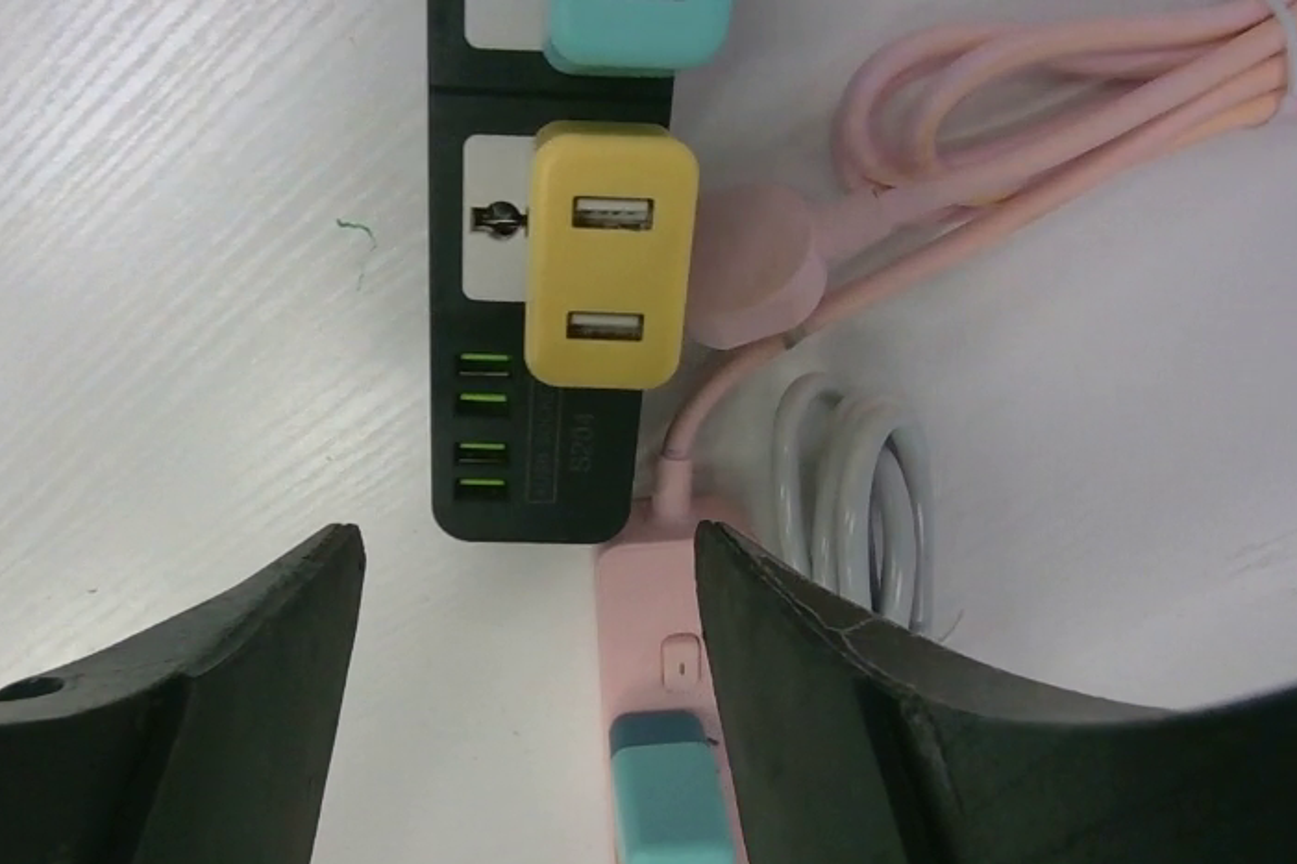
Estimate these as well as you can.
Let's figure out how wide the yellow plug located at column 615, row 174 is. (in millimetres) Just the number.
25
How long is the yellow plug located at column 615, row 174 physically, in millimetres? Just the number.
41
depth of the yellow plug located at column 615, row 174
(in millimetres) Just the number.
120
